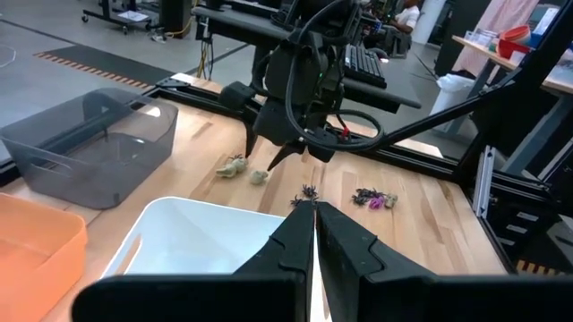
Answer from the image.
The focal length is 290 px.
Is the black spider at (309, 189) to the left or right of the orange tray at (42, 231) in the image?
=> Right.
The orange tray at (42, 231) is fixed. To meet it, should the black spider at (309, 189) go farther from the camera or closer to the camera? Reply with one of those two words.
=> Closer.
